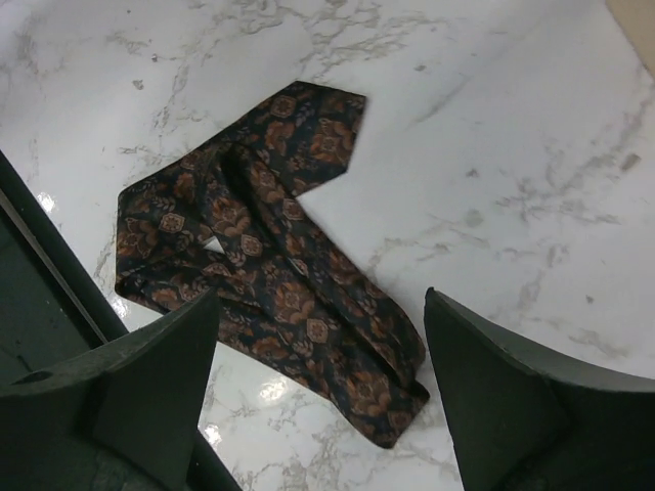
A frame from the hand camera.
- Need to know the nearer one: the spot at pixel (75, 385) or the spot at pixel (238, 134).
- The spot at pixel (75, 385)
- Please determine whether the spot at pixel (494, 251) is closer to the camera than the spot at pixel (592, 387). Answer yes or no.
- No
- Can you see whether the spot at pixel (457, 319) or the spot at pixel (448, 465) is farther from the camera?
- The spot at pixel (448, 465)
- Can you tell how far the spot at pixel (495, 444) is from the camera in centimetres?
- Around 9 cm
